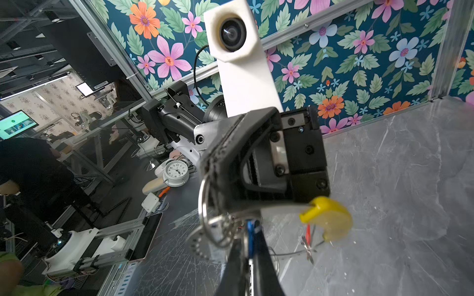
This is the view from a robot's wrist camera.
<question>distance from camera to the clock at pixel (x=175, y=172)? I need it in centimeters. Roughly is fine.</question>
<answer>roughly 77 centimeters</answer>
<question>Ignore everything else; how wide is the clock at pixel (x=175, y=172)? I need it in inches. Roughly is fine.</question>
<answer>roughly 4 inches</answer>
